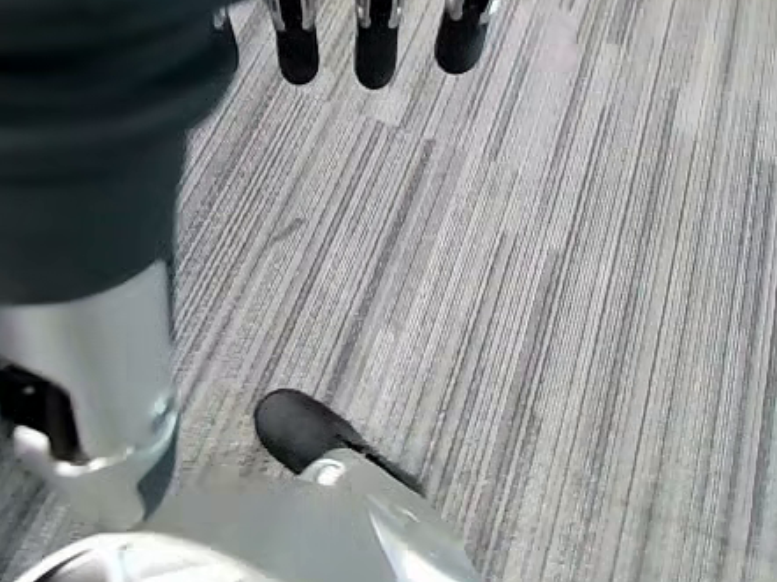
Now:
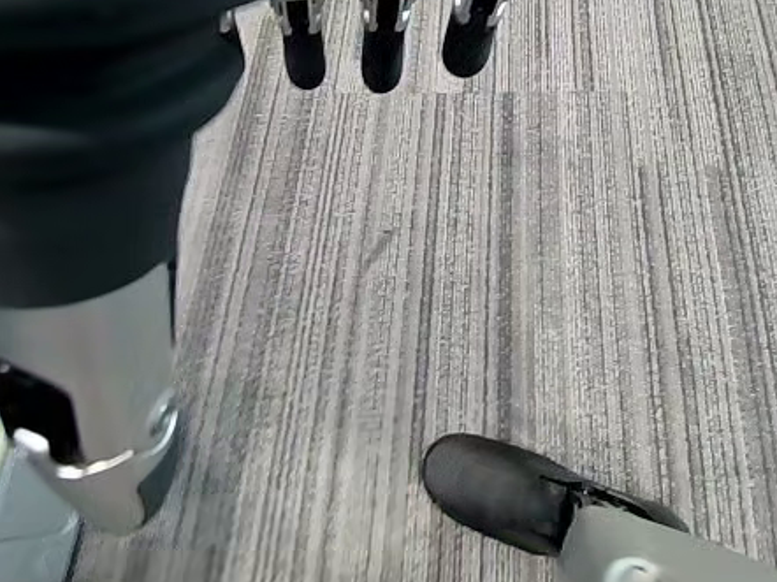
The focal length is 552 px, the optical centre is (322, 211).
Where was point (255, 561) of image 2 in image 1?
hidden
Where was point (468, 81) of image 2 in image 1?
[405, 119]
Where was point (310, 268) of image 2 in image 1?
[227, 229]
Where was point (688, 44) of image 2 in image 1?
[578, 148]
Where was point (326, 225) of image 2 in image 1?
[252, 199]
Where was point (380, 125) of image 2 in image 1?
[324, 131]
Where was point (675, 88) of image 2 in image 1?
[554, 180]
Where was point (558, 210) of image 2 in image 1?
[432, 245]
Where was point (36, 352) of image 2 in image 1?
on the gripper
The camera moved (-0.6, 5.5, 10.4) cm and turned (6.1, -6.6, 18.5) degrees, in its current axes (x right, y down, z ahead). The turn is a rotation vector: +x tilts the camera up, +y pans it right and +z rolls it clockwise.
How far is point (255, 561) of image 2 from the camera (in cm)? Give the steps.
Same point in image 1: hidden, so can't triangulate
Depth by eye ≈ 47.1 cm
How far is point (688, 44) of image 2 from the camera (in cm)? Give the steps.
Same point in image 1: (578, 148)
Lens distortion: small
With the camera's turn undone = (578, 148) rotated by (-6.1, 6.6, -18.5) degrees = (628, 112)
Parallax in y = 112 − 44 = 68 px
Pixels from centre = 112 − 211 = -99 px
Depth = (focal length × move down − pixels from centre × move ahead) ÷ parallax = (552 × 5.5 − (-99) × 10.4) ÷ 68 = (3036 − (-1029.6)) ÷ 68 = 4065.6 ÷ 68 = 59.8 cm
